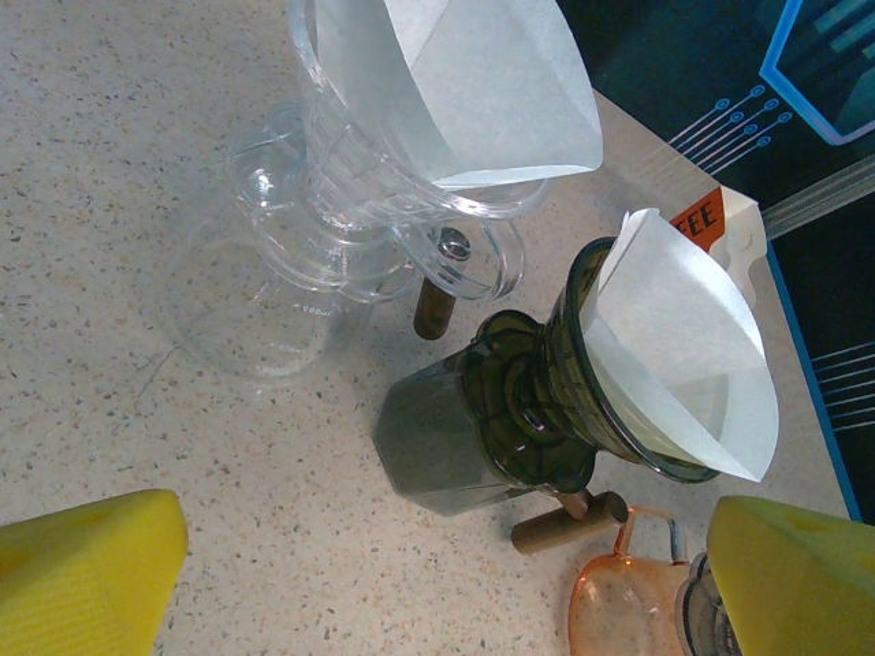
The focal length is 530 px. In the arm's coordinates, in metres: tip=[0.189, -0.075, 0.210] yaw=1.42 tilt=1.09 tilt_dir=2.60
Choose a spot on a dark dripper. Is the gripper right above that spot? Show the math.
Dark dripper: at (581, 397)
Going straight down, the gripper lands at: (180, 571)
Gap right in the picture ≈ 0.089 m
Gap up in the picture ≈ 0.055 m
Picture right, in the arm's axes = (cos(yaw), sin(yaw)) = (cos(1.42), sin(1.42)) = (0.150, 0.989)
Picture up, in the arm's axes = (-sin(yaw), cos(yaw)) = (-0.989, 0.150)
Move = gap right × picture right + gap up × picture up = 0.089 × (0.150, 0.989) + 0.055 × (-0.989, 0.150) = (-0.041, 0.096) m
Target = tip + move = (0.189, -0.075) + (-0.041, 0.096) = (0.148, 0.021) m
Distance to move = √((-0.041)² + 0.096²) = 0.104 m
Lined up (within 0.02 m)? 0.104 ≥ 0.02, so no
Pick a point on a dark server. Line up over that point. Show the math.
Dark server: at (445, 443)
Going straight down, the gripper lands at: (180, 571)
Gap right in the picture ≈ 0.096 m
Gap up in the picture ≈ 0.060 m
Picture right, in the arm's axes = (cos(yaw), sin(yaw)) = (cos(1.42), sin(1.42)) = (0.150, 0.989)
Picture up, in the arm's axes = (-sin(yaw), cos(yaw)) = (-0.989, 0.150)
Move = gap right × picture right + gap up × picture up = 0.096 × (0.150, 0.989) + 0.060 × (-0.989, 0.150) = (-0.045, 0.104) m
Target = tip + move = (0.189, -0.075) + (-0.045, 0.104) = (0.144, 0.029) m
Distance to move = √((-0.045)² + 0.104²) = 0.113 m
Lined up before the move (within 0.02 m)? 0.113 ≥ 0.02, so no
